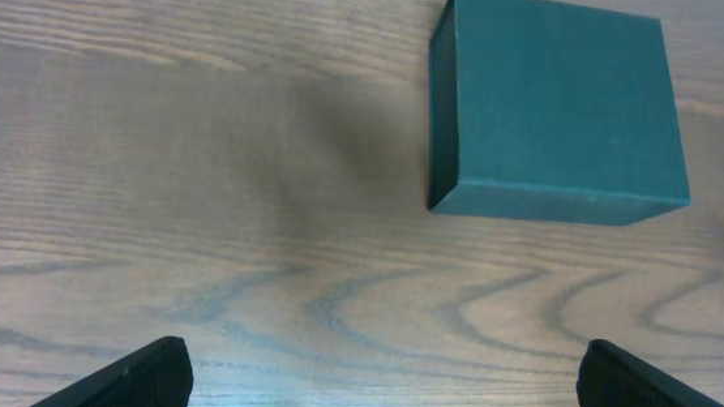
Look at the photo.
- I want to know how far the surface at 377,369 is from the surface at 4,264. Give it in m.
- About 0.29 m apart.
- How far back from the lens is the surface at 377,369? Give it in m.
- 0.34 m from the camera.
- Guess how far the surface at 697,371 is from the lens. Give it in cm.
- The surface at 697,371 sits about 37 cm away.
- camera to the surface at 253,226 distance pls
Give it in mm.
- 359 mm or so.
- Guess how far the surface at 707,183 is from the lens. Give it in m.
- About 0.44 m.
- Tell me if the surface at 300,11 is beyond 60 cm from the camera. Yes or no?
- No
